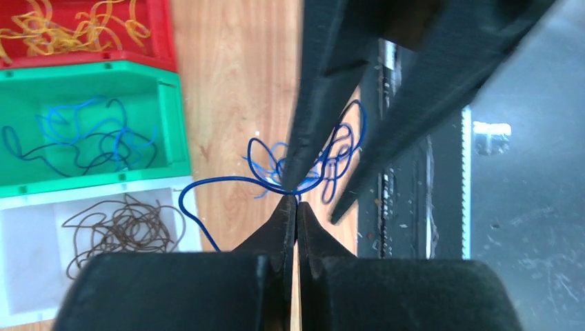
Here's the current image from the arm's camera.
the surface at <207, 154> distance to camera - 38.1 centimetres
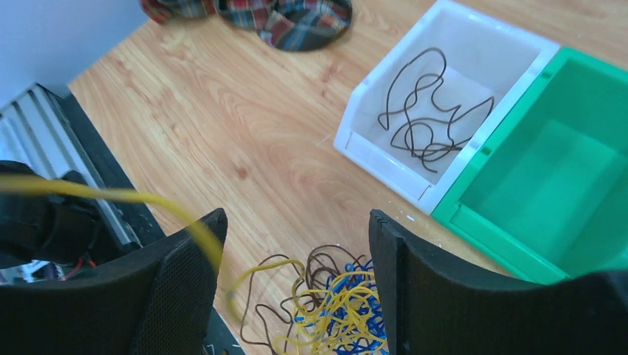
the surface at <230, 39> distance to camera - 46.8 centimetres
